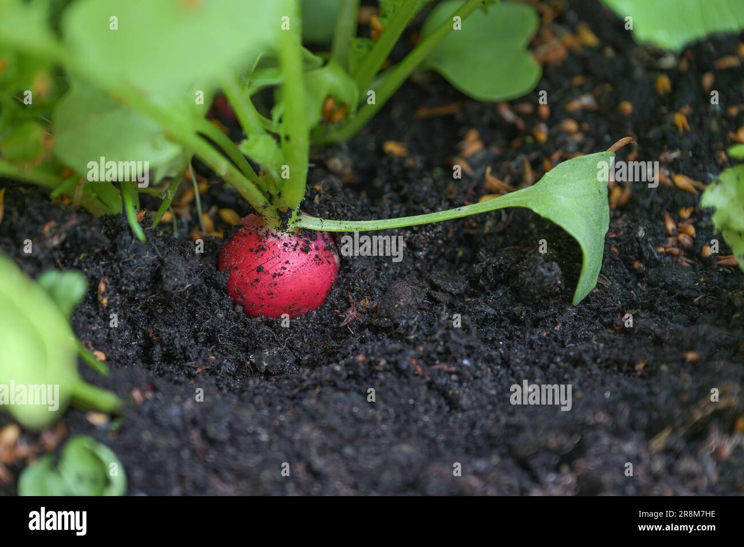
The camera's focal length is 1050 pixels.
Is the red radish or is the blurred green leaf at pixel (x=76, y=472) the farther one from the camera? Answer in a sentence.
The red radish is further.
Is the green leaf at pixel (x=546, y=198) more than 4.1 inches from where the picture was taken? Return a boolean.
True
In this image, is the green stem at pixel (x=419, y=220) over 6 inches away from the camera? Return a boolean.
True
What's the camera depth reading for pixel (x=3, y=403)? Answer in a sentence.
It's about 8.7 inches away.
which one closer to camera, pixel (x=10, y=321) or pixel (x=549, y=29)? Answer in a sentence.
Pixel (x=10, y=321) sits closer.
For this image, determine the depth of pixel (x=325, y=311). Tell me briefly.
Estimated at 10.5 inches.
